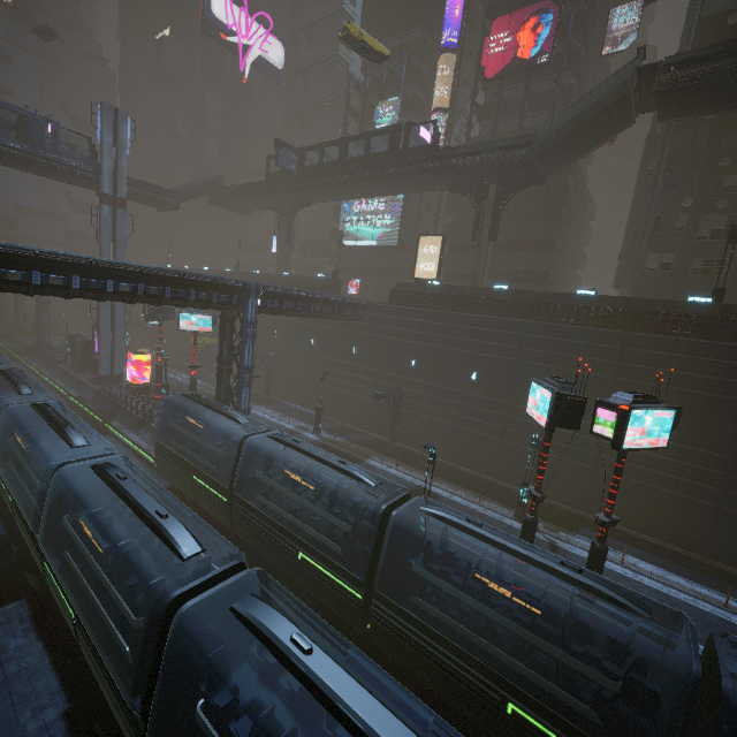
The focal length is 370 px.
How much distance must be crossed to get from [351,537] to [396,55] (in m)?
53.2

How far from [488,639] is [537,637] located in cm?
298

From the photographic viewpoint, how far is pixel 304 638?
6.70 m

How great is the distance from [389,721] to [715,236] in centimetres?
3780

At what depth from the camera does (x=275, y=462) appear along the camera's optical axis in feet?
62.2

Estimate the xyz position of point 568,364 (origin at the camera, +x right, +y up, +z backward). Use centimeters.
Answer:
(1321, 27, -2436)

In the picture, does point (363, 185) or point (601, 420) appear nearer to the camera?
point (601, 420)

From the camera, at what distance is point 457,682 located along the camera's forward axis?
10.8m

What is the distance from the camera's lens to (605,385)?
23.2 m

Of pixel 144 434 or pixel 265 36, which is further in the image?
pixel 265 36

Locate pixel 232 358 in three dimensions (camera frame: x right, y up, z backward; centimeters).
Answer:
(-976, 70, -2634)

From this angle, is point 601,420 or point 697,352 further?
point 697,352

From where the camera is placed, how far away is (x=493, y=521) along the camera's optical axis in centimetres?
2173

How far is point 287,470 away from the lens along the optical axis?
15.2 m

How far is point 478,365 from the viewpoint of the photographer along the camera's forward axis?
28.3 meters

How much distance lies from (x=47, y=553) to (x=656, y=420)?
20.6 metres

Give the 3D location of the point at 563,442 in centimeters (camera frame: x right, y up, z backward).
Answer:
(1323, -503, -2497)

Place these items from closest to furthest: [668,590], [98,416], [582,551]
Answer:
[668,590]
[582,551]
[98,416]

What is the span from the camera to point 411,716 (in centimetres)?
655

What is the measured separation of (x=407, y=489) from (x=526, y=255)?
25.5 m

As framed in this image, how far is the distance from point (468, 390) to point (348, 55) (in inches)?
2227

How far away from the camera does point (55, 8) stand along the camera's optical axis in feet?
261

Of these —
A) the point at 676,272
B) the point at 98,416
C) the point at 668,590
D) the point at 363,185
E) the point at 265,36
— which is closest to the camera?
the point at 668,590
